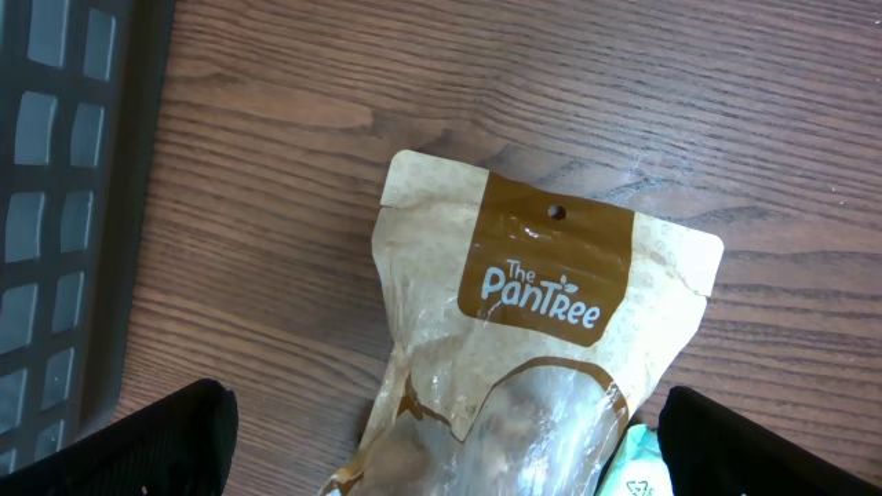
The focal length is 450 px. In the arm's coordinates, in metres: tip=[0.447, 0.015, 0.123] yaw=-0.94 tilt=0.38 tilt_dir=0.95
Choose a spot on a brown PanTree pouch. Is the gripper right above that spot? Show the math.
Brown PanTree pouch: at (546, 287)
Going straight down, the gripper lands at: (467, 313)
Error right in the picture ≈ 0.032 m
Error up in the picture ≈ 0.010 m
Picture right, in the arm's axes = (cos(yaw), sin(yaw)) = (cos(-0.94), sin(-0.94)) = (0.590, -0.808)
Picture up, in the arm's axes = (-sin(yaw), cos(yaw)) = (0.808, 0.590)
Move = error right × picture right + error up × picture up = 0.032 × (0.590, -0.808) + 0.010 × (0.808, 0.590) = (0.027, -0.020) m
New position = tip + move = (0.447, 0.015) + (0.027, -0.020) = (0.474, -0.005) m
Length of the move = √(0.027² + (-0.020)²) = 0.034 m
Lined up (within 0.02 m)? 0.034 ≥ 0.02, so no
